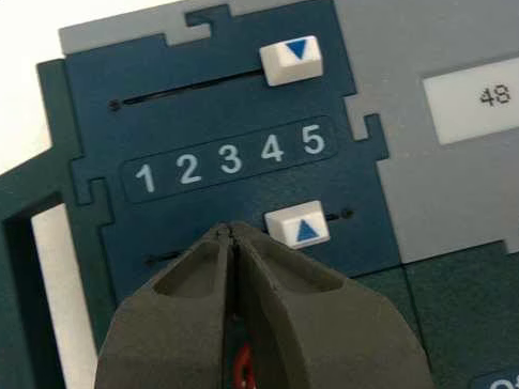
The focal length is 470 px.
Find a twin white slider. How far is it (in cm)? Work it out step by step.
Pixel: (290, 61)
Opposite edges: (263, 67), (321, 54)
Size in pixels = √((321 − 263)² + (67 − 54)²) = 59 px
True size ≈ 1.9 cm
Depth = focal length × true size ÷ size in pixels = 470 × 1.9 ÷ 59 = 15.1 cm
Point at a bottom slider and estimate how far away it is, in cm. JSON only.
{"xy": [296, 227], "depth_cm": 14.7}
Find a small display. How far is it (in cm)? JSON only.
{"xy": [495, 95], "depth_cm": 16.6}
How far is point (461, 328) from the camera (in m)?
0.158
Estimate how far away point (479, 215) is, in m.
0.162
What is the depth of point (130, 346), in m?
0.072
